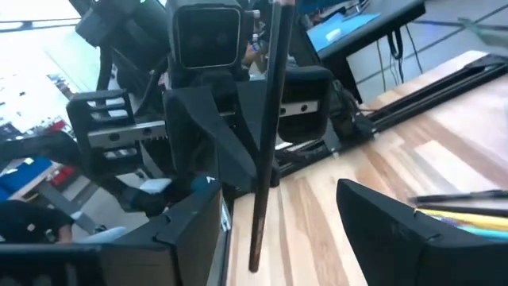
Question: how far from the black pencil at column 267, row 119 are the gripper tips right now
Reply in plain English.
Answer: Measured at the fingertips, my distance to the black pencil at column 267, row 119 is 0.030 m.

